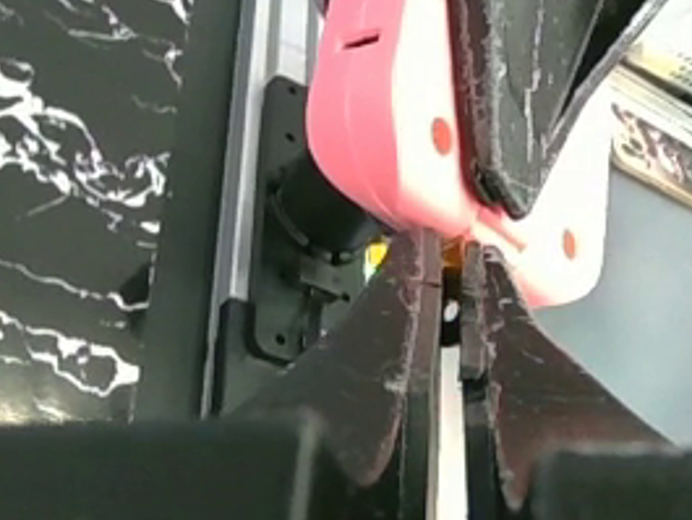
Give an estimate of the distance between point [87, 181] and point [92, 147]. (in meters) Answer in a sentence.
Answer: Point [87, 181] and point [92, 147] sit about 0.023 m from each other.
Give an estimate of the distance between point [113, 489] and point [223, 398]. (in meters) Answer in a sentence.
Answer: Point [113, 489] and point [223, 398] sit about 0.486 m from each other.
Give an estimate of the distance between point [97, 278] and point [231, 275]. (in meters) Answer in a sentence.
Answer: Point [97, 278] and point [231, 275] sit about 0.073 m from each other.
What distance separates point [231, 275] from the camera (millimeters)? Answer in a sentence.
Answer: The z-distance from the camera to point [231, 275] is 553 mm.
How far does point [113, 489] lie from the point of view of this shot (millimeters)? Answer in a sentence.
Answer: The camera is separated from point [113, 489] by 35 mm.
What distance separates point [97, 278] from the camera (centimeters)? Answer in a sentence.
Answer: Along the camera's viewing axis, point [97, 278] is 50.9 cm out.
